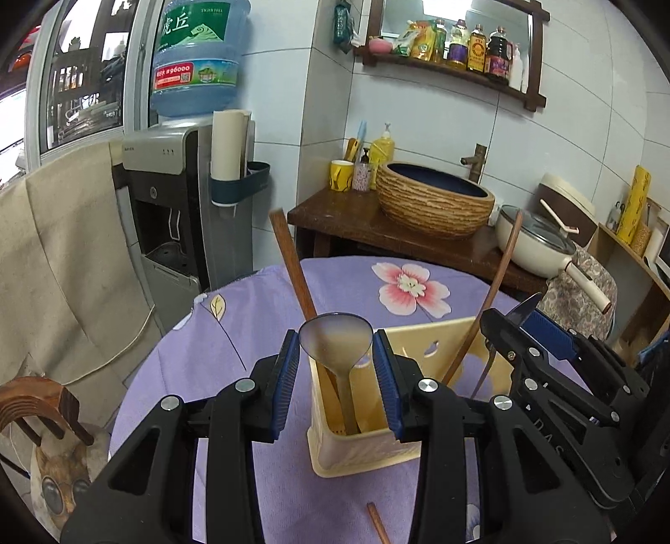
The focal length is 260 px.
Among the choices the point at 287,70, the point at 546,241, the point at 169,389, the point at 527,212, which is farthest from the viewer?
the point at 527,212

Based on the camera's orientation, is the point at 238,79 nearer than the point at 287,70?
No

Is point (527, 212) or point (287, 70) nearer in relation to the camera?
point (287, 70)

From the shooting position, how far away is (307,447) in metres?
0.22

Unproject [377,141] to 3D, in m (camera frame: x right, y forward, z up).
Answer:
(0.163, 0.883, 0.488)

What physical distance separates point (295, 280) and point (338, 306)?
0.27 meters

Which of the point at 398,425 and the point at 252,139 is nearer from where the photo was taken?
the point at 398,425

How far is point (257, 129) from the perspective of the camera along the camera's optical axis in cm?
66.9

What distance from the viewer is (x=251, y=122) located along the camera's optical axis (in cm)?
65.0

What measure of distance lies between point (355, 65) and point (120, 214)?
3.369 ft

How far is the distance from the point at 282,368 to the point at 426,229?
651 millimetres

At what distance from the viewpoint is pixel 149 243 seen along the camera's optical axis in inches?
27.76

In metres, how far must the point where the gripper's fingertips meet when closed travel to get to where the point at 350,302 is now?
0.28

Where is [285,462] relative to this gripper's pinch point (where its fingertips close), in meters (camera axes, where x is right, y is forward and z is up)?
(-0.049, 0.070, -0.157)

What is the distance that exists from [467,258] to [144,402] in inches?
28.45

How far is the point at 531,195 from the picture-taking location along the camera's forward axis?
819mm

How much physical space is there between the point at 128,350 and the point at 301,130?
1.01 metres

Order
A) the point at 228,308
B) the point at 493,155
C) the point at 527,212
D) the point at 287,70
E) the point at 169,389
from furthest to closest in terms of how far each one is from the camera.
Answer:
the point at 493,155
the point at 527,212
the point at 287,70
the point at 228,308
the point at 169,389

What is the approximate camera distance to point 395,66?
2.479 ft

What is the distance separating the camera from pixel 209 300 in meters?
0.37

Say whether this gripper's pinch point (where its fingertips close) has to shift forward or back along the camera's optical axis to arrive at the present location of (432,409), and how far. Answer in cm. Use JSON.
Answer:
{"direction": "back", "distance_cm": 6.7}

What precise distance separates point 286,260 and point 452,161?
1003 millimetres

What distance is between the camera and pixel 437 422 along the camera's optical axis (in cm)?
5.8

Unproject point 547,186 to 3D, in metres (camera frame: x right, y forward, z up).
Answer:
(0.769, 0.653, 0.303)

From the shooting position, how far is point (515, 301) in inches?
17.92

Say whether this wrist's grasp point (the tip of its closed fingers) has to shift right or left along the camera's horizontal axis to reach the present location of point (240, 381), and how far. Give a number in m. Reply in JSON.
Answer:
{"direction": "left", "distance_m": 0.032}

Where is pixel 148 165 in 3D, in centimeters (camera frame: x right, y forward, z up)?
(-48.0, 49.5, 27.1)
